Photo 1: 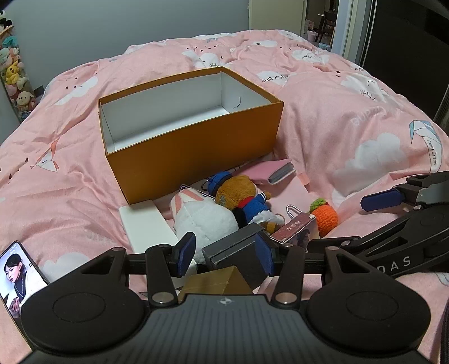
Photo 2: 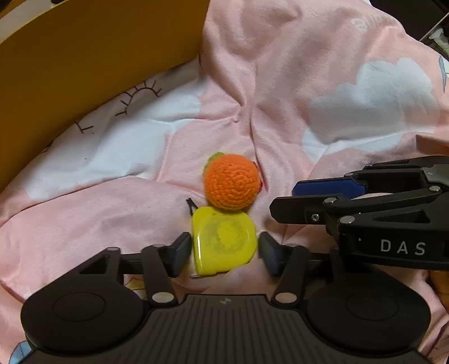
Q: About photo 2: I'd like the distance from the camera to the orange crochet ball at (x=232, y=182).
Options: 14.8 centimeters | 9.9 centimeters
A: 14.8 centimeters
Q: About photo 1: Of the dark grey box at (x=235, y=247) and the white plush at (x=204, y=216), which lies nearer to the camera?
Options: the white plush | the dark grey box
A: the dark grey box
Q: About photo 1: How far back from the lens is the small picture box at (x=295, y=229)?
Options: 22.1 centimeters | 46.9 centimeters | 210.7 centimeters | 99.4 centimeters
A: 22.1 centimeters
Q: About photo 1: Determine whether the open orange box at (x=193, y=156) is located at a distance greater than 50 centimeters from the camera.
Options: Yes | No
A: No
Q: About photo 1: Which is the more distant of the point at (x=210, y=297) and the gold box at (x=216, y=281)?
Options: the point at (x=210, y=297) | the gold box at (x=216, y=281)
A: the gold box at (x=216, y=281)
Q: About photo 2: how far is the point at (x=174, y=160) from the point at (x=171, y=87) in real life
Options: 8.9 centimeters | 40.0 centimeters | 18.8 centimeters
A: 8.9 centimeters
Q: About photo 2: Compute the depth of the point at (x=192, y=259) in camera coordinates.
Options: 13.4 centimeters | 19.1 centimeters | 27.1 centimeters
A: 13.4 centimeters
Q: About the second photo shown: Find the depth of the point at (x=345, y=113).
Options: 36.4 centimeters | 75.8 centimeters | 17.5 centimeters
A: 17.5 centimeters
